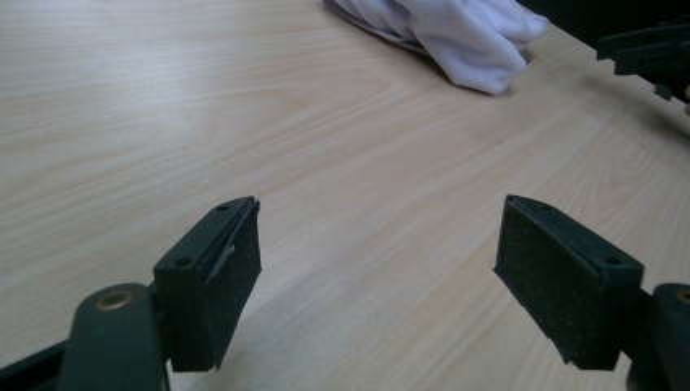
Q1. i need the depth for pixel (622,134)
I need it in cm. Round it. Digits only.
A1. 36

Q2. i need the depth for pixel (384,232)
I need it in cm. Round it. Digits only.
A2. 18

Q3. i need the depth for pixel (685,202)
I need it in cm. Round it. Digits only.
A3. 31

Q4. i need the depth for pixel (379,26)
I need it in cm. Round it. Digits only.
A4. 32

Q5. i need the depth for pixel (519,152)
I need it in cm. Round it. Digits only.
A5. 28

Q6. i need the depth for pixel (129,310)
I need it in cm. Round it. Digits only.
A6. 6

